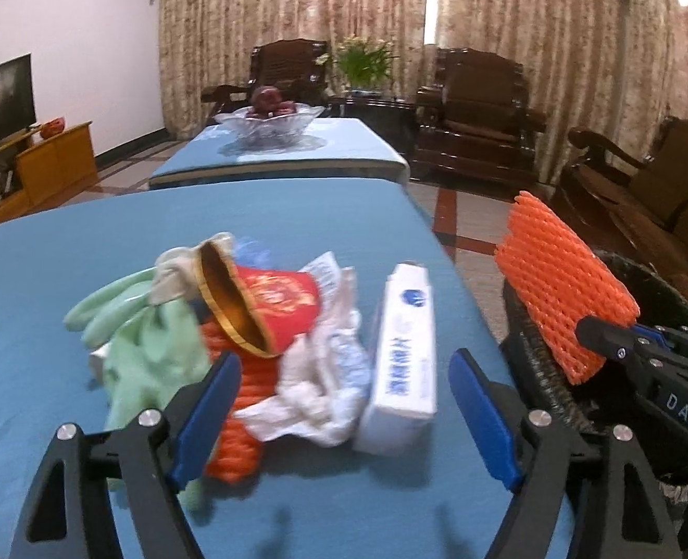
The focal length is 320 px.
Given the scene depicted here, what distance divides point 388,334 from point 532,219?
0.129 m

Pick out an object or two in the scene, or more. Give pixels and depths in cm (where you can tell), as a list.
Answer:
- white box [404, 348]: 17.2 cm
- blue tablecloth [32, 296]
- red paper cup [266, 304]
- bin [657, 296]

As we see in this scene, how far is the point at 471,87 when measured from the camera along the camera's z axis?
1.981 meters

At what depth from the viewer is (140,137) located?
2.906 metres

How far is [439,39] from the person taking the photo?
1.972 m

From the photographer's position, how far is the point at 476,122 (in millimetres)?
2037

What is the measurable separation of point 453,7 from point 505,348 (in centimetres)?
280.9

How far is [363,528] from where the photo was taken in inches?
5.33

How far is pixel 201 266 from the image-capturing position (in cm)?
20.0

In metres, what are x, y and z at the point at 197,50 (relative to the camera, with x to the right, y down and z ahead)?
(-1.603, -2.482, 2.553)

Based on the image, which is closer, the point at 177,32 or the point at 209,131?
the point at 209,131

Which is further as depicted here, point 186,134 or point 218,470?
point 186,134

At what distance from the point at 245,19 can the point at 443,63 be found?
6.489ft

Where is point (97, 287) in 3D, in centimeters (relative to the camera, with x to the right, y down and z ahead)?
(-28.2, 1.1, 28.7)

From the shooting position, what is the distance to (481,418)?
85 millimetres

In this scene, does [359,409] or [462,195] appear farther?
[462,195]

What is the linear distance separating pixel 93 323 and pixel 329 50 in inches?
113.79

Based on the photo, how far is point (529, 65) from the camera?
5.986ft
